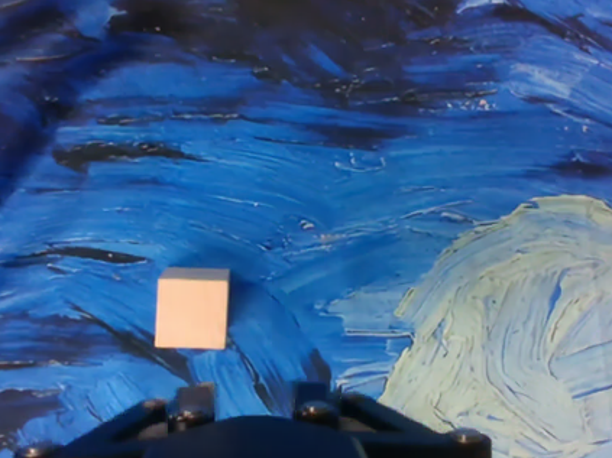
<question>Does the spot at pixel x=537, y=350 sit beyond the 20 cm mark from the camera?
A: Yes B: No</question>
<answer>A</answer>
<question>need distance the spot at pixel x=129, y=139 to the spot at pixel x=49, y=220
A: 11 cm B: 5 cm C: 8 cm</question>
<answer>B</answer>
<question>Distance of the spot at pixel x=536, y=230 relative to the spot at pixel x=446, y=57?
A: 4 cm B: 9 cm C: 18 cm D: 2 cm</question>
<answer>B</answer>
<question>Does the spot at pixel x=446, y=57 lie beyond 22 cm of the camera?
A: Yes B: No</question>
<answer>A</answer>
